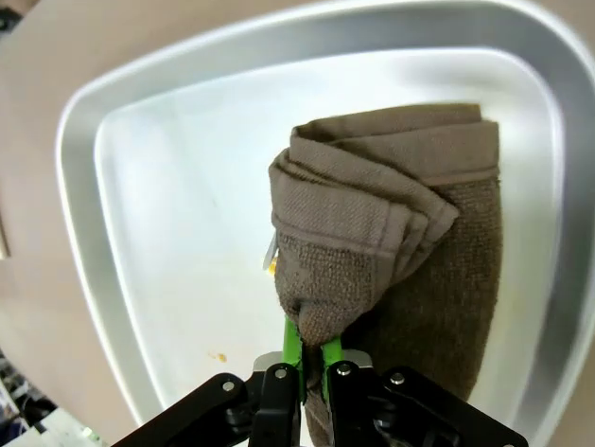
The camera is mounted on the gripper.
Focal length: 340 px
Q: Is the surface at [540, 176] less than 0.2 metres away from where the picture was taken?
A) Yes
B) No
A: A) Yes
Q: From the camera's point of view, how much farther is the surface at [206, 229] than the surface at [444, 125]?
A) 0.07 metres
B) 0.20 metres
C) 0.10 metres
D) 0.14 metres
A: A) 0.07 metres
Q: distance from the surface at [376, 282] to the surface at [206, 229]?
A) 0.05 metres
B) 0.22 metres
C) 0.11 metres
A: C) 0.11 metres
Q: The surface at [189, 268] is how far from the camera?
A) 0.20 metres
B) 0.39 metres
A: A) 0.20 metres
Q: Determine whether the surface at [161, 267] is positioned at a distance of less than 0.09 metres from the camera.
A) Yes
B) No
A: B) No
